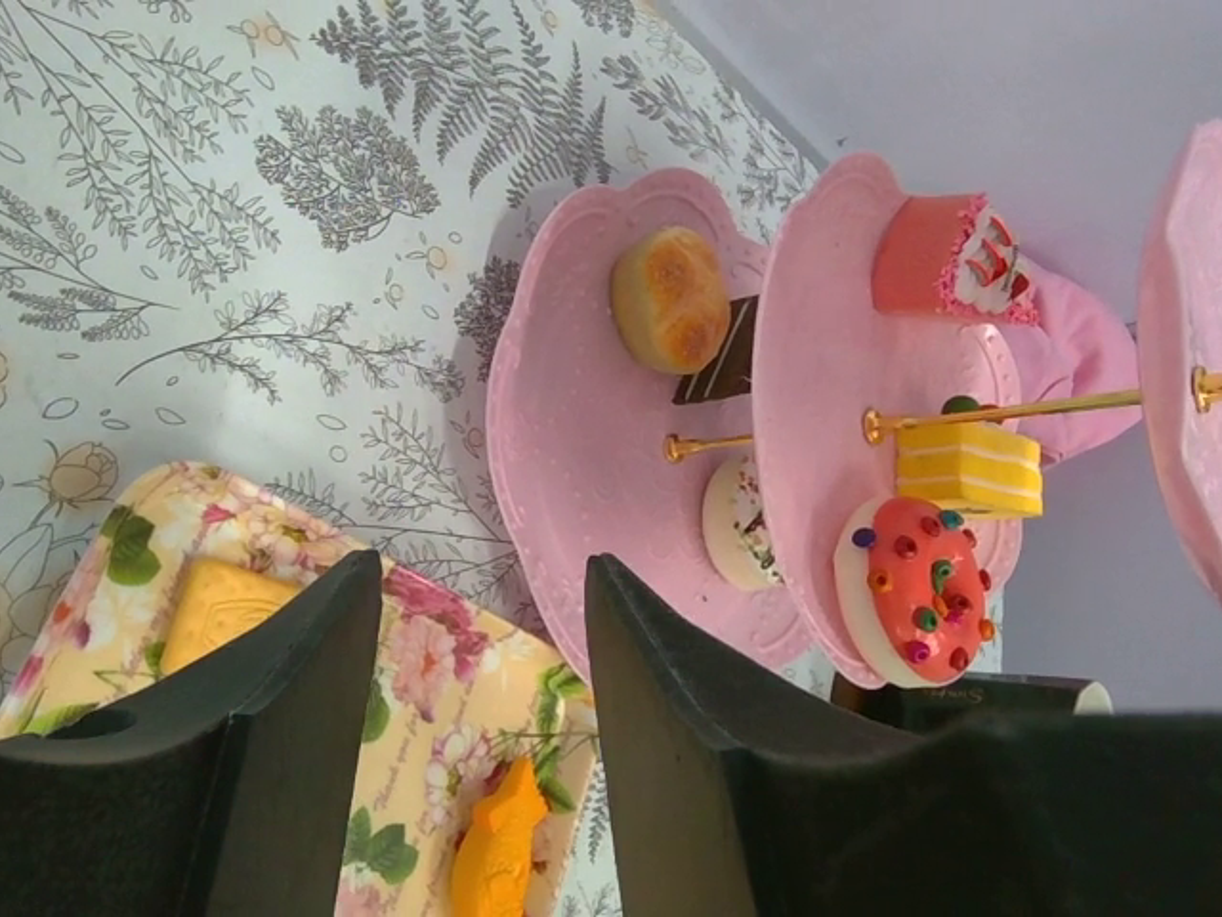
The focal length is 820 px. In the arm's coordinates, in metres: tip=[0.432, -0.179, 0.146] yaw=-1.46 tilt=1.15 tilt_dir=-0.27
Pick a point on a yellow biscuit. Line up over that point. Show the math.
Yellow biscuit: pixel (218, 608)
Where the gripper would land: (216, 573)
Gap right in the picture ≈ 0.002 m
Gap up in the picture ≈ -0.010 m
Picture right, in the arm's axes = (cos(yaw), sin(yaw)) = (cos(-1.46), sin(-1.46)) = (0.111, -0.994)
Picture up, in the arm's axes = (-sin(yaw), cos(yaw)) = (0.994, 0.111)
Move = gap right * picture right + gap up * picture up = 0.002 * (0.111, -0.994) + (-0.010) * (0.994, 0.111) = (-0.010, -0.003) m
Goal = tip + move = (0.432, -0.179) + (-0.010, -0.003) = (0.422, -0.182) m
Distance to move = sqrt((-0.010)^2 + (-0.003)^2) = 0.010 m
Lined up before moving (within 0.02 m)? 0.010 < 0.02, so yes
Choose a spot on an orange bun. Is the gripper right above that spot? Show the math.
Orange bun: pixel (669, 298)
Where the gripper would land: (216, 573)
Gap right in the picture ≈ 0.182 m
Gap up in the picture ≈ 0.121 m
Picture right, in the arm's axes = (cos(yaw), sin(yaw)) = (cos(-1.46), sin(-1.46)) = (0.111, -0.994)
Picture up, in the arm's axes = (-sin(yaw), cos(yaw)) = (0.994, 0.111)
Move = gap right * picture right + gap up * picture up = 0.182 * (0.111, -0.994) + 0.121 * (0.994, 0.111) = (0.140, -0.167) m
Goal = tip + move = (0.432, -0.179) + (0.140, -0.167) = (0.572, -0.346) m
Distance to move = sqrt(0.140^2 + (-0.167)^2) = 0.218 m
Lined up (within 0.02 m)? 0.218 >= 0.02, so no
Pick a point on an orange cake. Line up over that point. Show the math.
Orange cake: pixel (505, 862)
Where the gripper would land: (216, 573)
Gap right in the picture ≈ 0.108 m
Gap up in the picture ≈ -0.102 m
Picture right, in the arm's axes = (cos(yaw), sin(yaw)) = (cos(-1.46), sin(-1.46)) = (0.111, -0.994)
Picture up, in the arm's axes = (-sin(yaw), cos(yaw)) = (0.994, 0.111)
Move = gap right * picture right + gap up * picture up = 0.108 * (0.111, -0.994) + (-0.102) * (0.994, 0.111) = (-0.089, -0.119) m
Goal = tip + move = (0.432, -0.179) + (-0.089, -0.119) = (0.343, -0.298) m
Distance to move = sqrt((-0.089)^2 + (-0.119)^2) = 0.149 m
Lined up before moving (within 0.02 m)? 0.149 >= 0.02, so no
